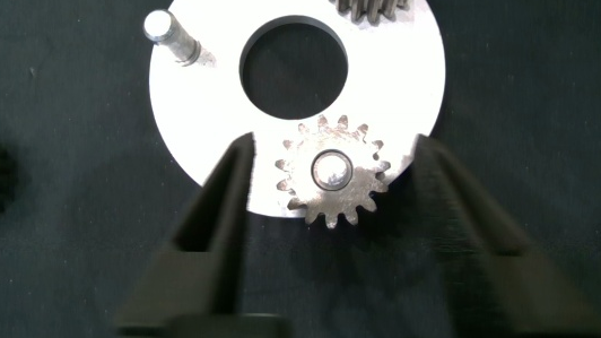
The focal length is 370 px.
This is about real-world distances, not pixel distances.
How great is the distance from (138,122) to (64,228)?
2.40 inches

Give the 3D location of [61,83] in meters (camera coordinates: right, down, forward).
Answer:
(-0.121, -0.044, 0.184)

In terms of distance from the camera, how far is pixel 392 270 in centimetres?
16.5

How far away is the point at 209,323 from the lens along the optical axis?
6.5cm

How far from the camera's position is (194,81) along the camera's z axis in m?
0.173

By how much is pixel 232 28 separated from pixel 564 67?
0.159m

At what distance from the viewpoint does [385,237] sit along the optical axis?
166mm

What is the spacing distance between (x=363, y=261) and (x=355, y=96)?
75 millimetres

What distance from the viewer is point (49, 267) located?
0.174 m

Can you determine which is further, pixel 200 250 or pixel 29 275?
pixel 29 275

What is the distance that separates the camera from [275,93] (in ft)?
0.577

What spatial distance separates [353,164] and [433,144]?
0.031 m

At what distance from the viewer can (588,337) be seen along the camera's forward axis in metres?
0.066

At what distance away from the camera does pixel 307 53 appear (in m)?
0.177

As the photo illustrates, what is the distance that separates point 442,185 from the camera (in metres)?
0.100

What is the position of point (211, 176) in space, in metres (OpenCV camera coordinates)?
(-0.023, 0.002, 0.097)

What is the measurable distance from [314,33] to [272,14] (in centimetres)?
2.2

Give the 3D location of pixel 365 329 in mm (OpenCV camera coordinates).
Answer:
(29, 70, 163)

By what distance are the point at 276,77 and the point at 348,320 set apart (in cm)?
11.7

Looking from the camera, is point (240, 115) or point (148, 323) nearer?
point (148, 323)

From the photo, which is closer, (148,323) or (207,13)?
(148,323)
